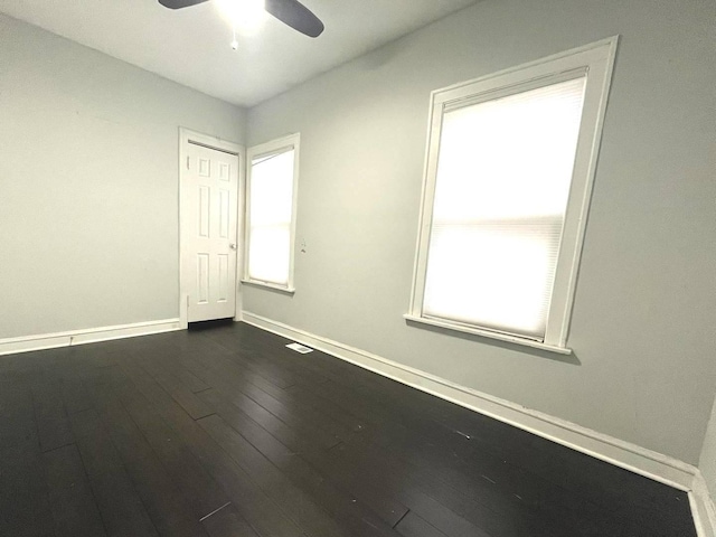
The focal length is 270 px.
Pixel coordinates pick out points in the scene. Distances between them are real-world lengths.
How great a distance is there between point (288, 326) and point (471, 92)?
278 centimetres

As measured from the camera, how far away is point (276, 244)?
129 inches

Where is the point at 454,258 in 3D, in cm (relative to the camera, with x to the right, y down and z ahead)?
(70, -7, 198)

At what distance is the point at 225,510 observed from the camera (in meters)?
1.05

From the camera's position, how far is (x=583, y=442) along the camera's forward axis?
1.52 metres

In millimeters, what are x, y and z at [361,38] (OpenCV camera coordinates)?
(31, -1839, 2176)

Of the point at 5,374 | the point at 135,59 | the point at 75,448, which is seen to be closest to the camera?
the point at 75,448

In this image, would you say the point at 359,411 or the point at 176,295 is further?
the point at 176,295

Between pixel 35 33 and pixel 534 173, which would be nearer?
pixel 534 173

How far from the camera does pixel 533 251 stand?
168 cm

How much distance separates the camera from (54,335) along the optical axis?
249 centimetres

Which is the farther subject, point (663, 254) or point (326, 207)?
point (326, 207)

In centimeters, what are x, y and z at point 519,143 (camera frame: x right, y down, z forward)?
(101, -78, 170)

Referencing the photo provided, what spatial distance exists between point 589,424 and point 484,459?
0.63 metres

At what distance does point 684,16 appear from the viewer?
125cm

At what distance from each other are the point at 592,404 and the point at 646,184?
1.19 meters

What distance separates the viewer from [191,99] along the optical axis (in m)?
3.10

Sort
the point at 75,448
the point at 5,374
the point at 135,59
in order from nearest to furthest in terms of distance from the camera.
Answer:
1. the point at 75,448
2. the point at 5,374
3. the point at 135,59

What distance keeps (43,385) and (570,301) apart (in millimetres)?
3421

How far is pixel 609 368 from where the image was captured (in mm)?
1461

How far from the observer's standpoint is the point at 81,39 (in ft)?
7.84

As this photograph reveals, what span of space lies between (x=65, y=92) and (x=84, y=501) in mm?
3197

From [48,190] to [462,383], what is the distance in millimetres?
3798
